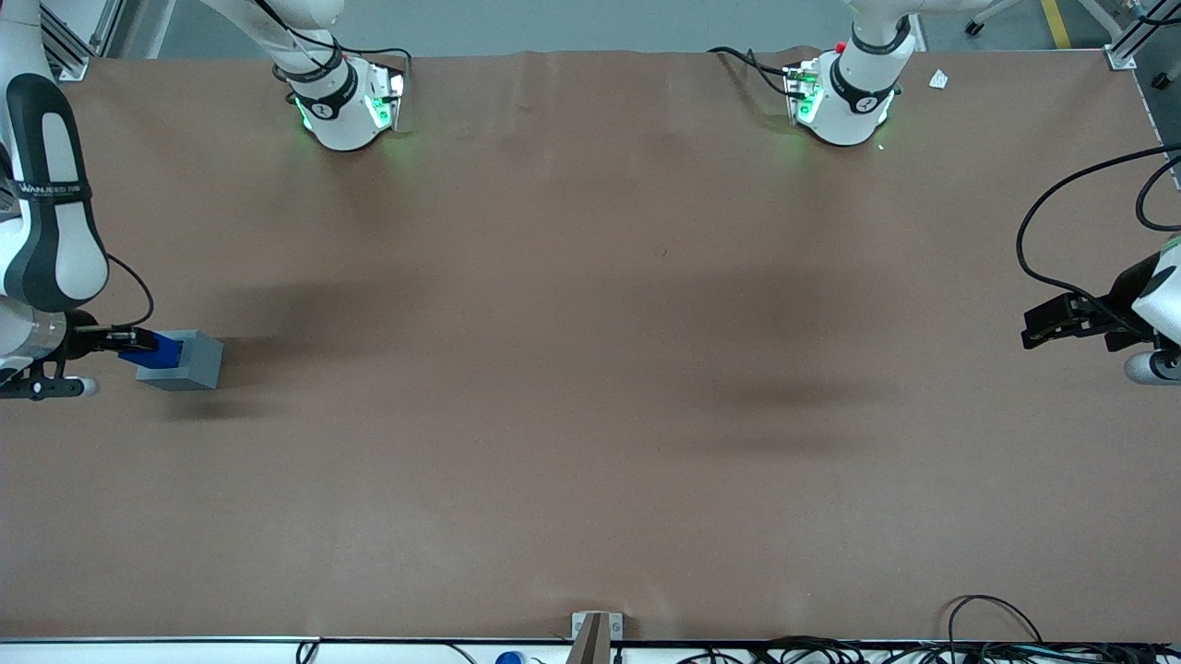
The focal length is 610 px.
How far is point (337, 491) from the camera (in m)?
1.048
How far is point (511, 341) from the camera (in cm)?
114.1
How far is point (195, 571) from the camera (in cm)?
100.8
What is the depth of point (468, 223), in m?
1.232
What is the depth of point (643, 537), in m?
1.015
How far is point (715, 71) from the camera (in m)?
1.350
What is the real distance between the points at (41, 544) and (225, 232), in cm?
62.6
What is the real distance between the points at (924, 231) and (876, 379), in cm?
33.5
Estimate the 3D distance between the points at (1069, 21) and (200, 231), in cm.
315.1
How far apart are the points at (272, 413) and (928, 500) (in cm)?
115.3
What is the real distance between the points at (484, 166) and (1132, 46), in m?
1.444
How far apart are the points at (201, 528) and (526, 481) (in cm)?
55.5
